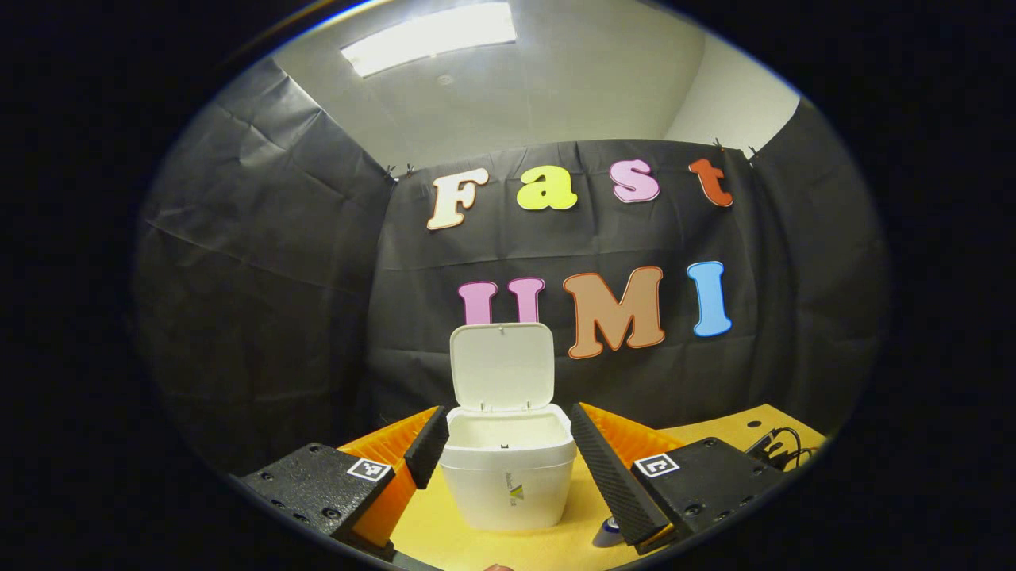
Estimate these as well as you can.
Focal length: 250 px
Operator: Give your best guess for how wide the lid seen at (502, 351) is. Measure in m.
Robot: 0.189 metres.
Operator: Estimate the distance from the camera to the lid seen at (502, 351). Measure in m.
Robot: 0.441 metres.
